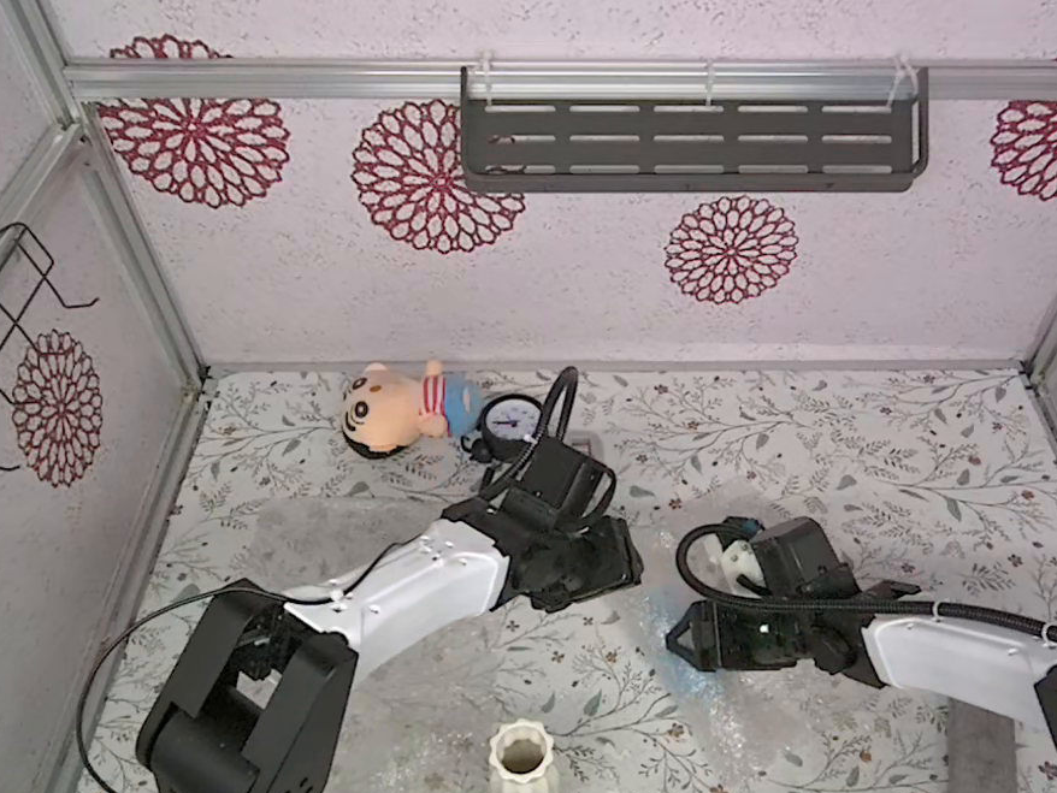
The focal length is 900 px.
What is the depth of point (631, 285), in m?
1.194
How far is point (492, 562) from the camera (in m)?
0.640
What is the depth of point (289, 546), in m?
1.058
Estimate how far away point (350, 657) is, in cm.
49.3
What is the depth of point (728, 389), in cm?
122.9
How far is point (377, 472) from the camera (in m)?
1.129
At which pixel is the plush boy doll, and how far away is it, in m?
(382, 412), 1.089 m
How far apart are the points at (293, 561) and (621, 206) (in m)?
0.578
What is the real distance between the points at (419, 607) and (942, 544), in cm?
71.9
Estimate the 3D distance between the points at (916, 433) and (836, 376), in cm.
13.5
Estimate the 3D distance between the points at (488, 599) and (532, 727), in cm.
14.2
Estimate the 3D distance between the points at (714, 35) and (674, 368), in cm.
45.1
